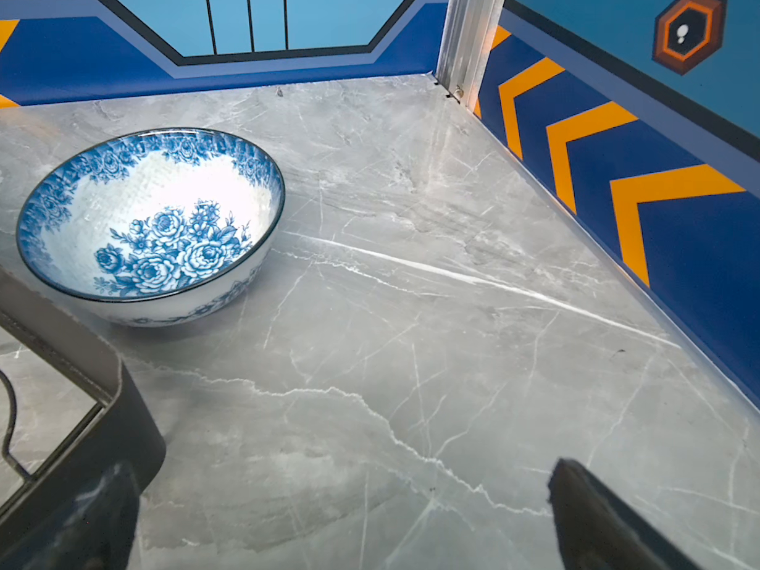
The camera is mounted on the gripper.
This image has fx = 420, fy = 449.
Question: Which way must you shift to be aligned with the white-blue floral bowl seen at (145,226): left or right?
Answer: Left.

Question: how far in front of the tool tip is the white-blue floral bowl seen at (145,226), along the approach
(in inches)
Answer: 6.4 inches.

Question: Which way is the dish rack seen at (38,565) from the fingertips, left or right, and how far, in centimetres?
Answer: Left: 4.8 centimetres.

